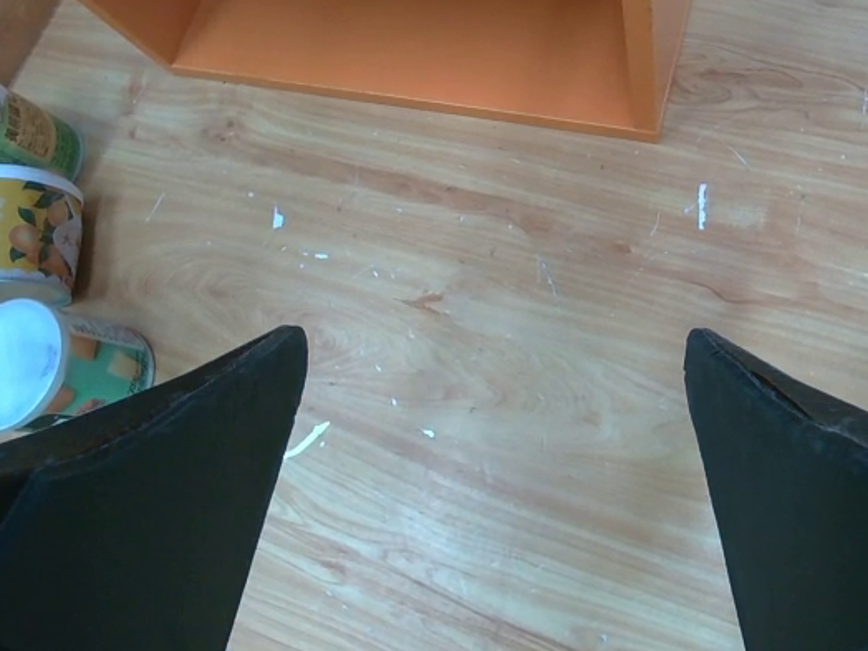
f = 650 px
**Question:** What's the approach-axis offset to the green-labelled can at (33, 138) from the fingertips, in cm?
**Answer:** approximately 24.8 cm

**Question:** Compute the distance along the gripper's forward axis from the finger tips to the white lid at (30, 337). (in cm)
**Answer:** approximately 10.0 cm

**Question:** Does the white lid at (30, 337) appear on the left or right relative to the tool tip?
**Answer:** left

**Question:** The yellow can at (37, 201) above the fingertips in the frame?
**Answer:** yes

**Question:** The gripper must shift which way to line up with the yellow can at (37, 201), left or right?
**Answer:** left

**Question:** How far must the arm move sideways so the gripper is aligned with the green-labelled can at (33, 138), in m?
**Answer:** 0.310 m left

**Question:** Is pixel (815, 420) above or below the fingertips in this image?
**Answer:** below

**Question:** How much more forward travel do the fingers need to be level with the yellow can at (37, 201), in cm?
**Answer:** approximately 19.5 cm

